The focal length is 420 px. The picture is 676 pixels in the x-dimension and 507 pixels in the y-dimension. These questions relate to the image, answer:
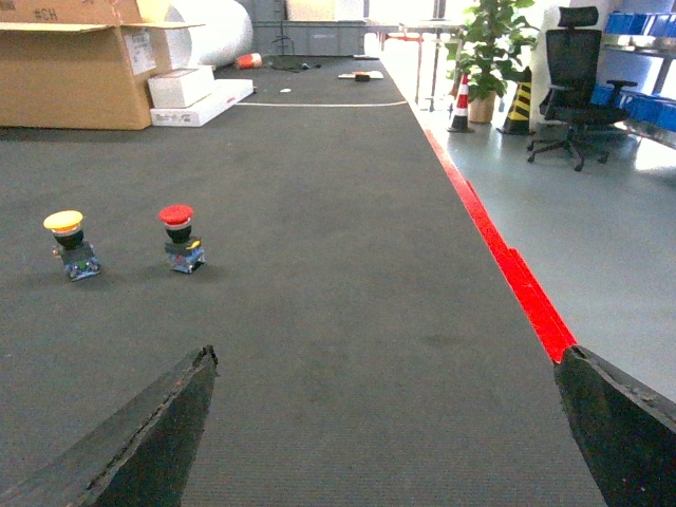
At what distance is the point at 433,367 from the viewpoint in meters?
0.39

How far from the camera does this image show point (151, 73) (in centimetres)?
114.8

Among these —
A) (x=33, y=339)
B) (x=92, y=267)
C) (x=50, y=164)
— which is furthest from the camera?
(x=50, y=164)

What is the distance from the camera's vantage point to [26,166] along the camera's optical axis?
2.893 feet

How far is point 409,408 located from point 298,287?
0.674ft

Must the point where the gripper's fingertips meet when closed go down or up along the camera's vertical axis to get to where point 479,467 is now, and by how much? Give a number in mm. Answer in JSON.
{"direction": "down", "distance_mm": 126}

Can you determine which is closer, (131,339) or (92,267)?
(131,339)

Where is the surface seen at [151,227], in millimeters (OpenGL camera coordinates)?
(-293, 53, -636)

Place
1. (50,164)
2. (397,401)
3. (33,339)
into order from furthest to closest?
(50,164), (33,339), (397,401)

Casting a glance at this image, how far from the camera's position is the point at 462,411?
0.35 m

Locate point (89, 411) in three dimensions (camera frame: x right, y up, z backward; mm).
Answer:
(-211, -122, -346)

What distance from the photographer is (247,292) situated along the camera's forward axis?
0.49 m

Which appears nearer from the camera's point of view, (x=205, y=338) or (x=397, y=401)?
(x=397, y=401)

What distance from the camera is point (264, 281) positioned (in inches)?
20.06

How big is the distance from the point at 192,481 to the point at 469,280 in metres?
0.37

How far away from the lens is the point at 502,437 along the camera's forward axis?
328 millimetres

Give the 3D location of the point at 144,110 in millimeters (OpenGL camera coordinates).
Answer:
(-537, 406, -1120)

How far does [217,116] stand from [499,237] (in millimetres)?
974

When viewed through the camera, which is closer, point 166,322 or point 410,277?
point 166,322

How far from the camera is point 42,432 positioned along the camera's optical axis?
1.080 ft

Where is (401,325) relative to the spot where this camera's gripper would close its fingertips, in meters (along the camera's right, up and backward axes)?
(0.049, -0.043, -0.342)

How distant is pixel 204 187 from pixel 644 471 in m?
0.80

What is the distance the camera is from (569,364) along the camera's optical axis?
97 mm

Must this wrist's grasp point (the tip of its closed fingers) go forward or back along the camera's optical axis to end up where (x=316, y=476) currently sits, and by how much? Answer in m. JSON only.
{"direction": "forward", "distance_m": 0.199}

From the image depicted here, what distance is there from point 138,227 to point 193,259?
7.00 inches

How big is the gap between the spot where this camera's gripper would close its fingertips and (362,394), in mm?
276

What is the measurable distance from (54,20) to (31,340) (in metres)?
0.98
